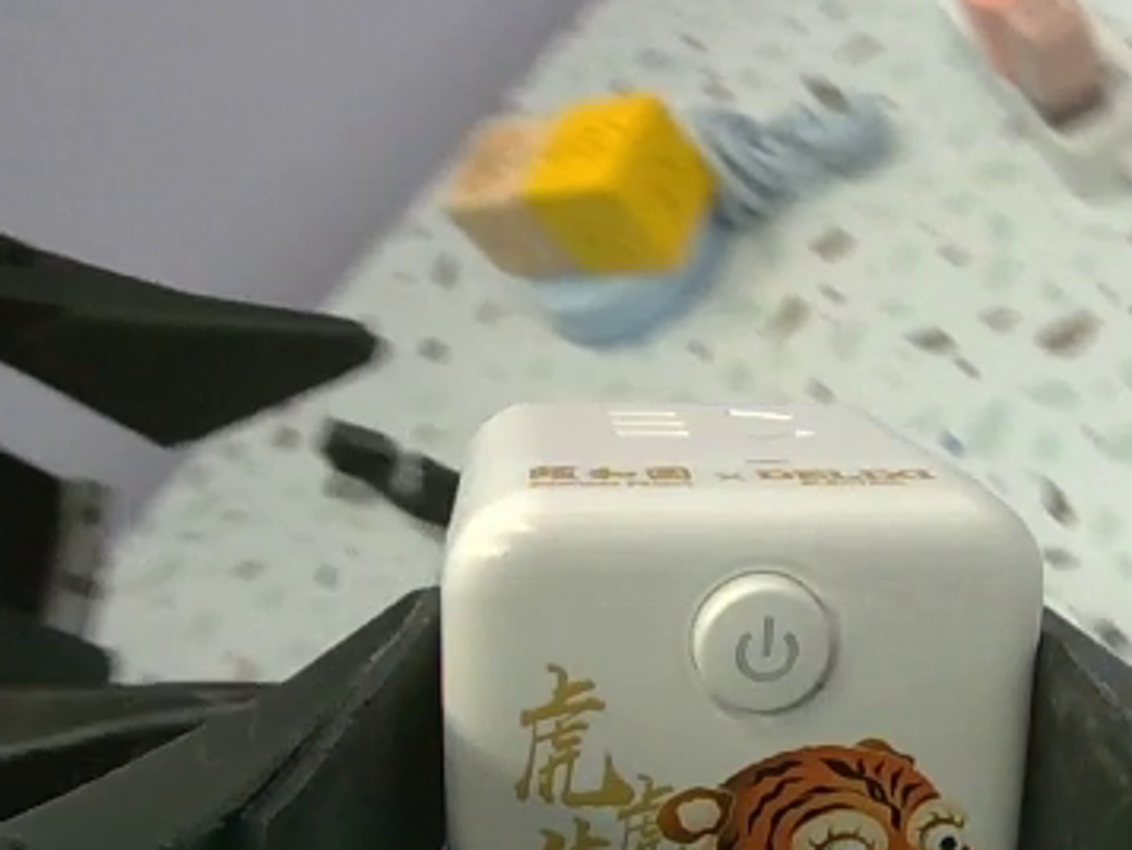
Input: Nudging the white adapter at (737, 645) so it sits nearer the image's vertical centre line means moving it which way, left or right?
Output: left
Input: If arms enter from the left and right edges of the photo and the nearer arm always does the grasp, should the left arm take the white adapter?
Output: no
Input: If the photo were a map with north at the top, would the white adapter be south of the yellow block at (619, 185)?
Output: yes
